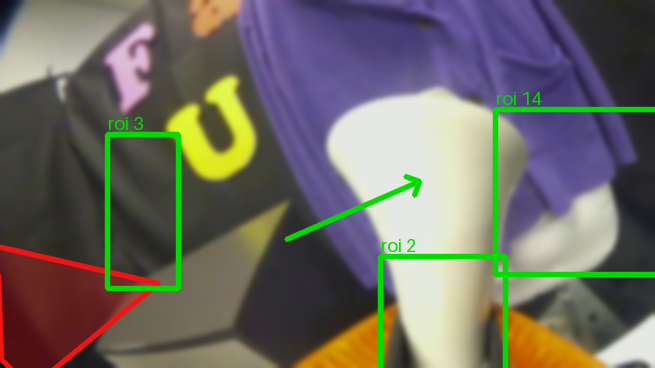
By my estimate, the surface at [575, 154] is 29.6 cm from the camera.
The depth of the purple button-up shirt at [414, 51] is 32.5 cm.
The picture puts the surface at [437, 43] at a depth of 31.2 cm.
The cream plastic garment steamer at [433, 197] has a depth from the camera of 11.7 cm.
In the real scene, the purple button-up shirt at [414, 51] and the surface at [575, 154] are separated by 24.4 cm, point to point.
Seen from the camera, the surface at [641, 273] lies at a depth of 65.7 cm.
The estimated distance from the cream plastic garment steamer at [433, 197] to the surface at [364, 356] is 7.2 cm.
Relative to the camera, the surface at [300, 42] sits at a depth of 35.8 cm.
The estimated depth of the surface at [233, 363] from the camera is 27.7 cm.
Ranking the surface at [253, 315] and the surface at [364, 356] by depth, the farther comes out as the surface at [253, 315].
